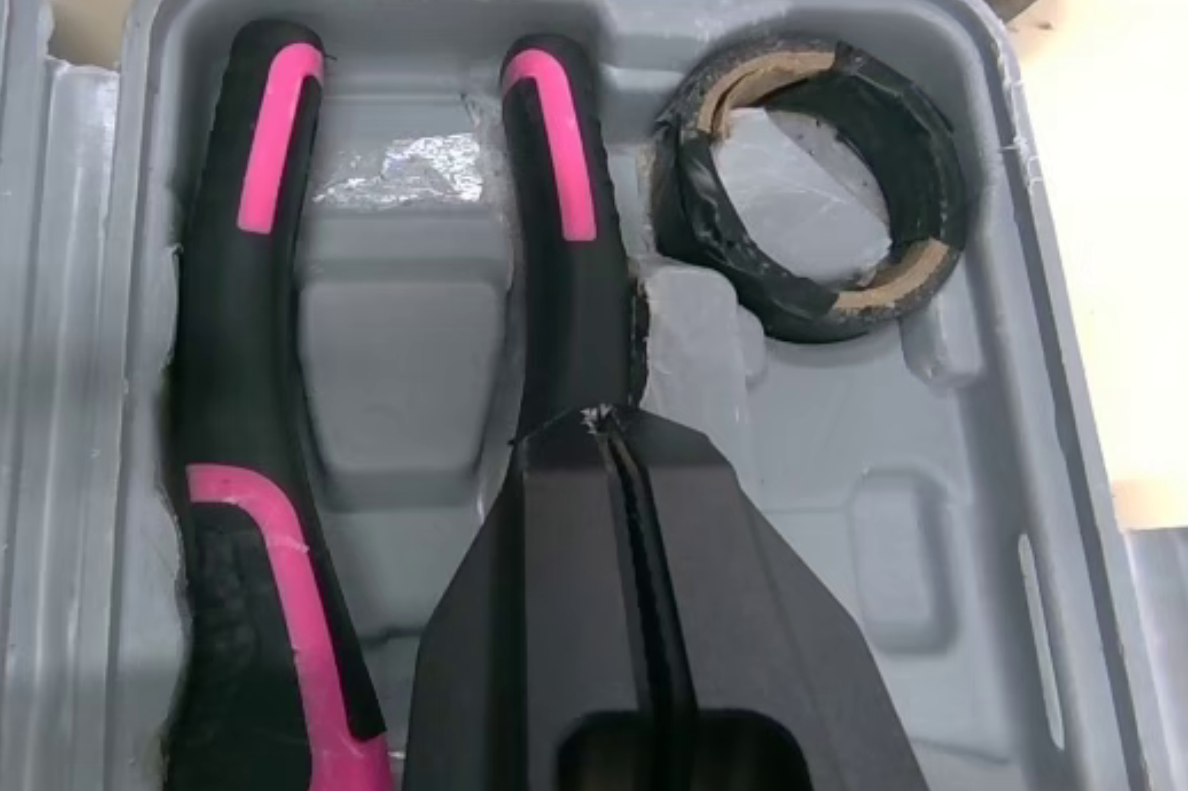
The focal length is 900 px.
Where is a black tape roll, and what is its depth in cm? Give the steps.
Location: (886, 120)
Opposite edges: (681, 85), (939, 283)
Apparent span = √((939 − 681)² + (283 − 85)²) = 325 px
True span ≈ 4.5 cm
Distance from the camera = focal length × true span / apparent span = 900 × 4.5 / 325 = 12.5 cm
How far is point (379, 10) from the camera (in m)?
0.123
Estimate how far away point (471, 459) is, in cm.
11.6
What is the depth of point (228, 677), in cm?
9.5
